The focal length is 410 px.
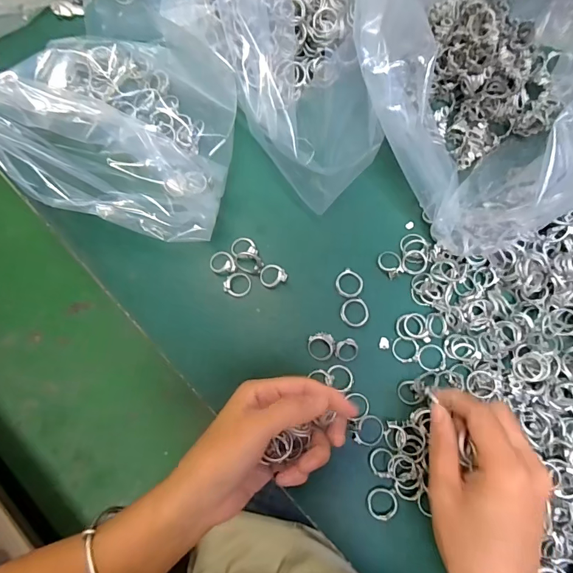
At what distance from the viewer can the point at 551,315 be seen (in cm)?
32.9

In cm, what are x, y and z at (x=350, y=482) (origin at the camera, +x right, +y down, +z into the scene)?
(5.0, 15.3, 32.3)

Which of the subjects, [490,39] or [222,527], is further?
[222,527]

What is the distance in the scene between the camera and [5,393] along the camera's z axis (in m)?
1.042

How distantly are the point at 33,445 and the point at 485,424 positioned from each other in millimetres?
1117

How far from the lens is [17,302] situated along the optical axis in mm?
1109

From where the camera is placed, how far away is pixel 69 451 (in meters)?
1.018

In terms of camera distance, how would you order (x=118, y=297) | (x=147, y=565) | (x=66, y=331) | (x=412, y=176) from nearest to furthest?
(x=147, y=565) < (x=412, y=176) < (x=118, y=297) < (x=66, y=331)

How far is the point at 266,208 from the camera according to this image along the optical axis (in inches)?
14.08

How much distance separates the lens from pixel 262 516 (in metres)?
0.410

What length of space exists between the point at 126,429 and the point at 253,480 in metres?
0.878

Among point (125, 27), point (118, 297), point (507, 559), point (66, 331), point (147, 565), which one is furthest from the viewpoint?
point (66, 331)

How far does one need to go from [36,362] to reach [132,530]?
3.098 ft

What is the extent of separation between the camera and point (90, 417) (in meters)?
1.041

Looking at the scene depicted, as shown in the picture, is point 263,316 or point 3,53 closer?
point 263,316

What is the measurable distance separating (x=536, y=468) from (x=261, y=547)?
0.271 m

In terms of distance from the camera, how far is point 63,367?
3.426ft

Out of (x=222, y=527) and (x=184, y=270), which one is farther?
(x=222, y=527)

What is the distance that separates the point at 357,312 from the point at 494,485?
15.1cm

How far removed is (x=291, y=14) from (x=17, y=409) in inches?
43.45

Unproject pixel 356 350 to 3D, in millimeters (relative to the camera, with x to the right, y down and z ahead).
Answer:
(56, 51, 331)

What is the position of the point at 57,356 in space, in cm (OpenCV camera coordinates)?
(-57.7, 17.5, 104.1)

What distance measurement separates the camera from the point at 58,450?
1.012m
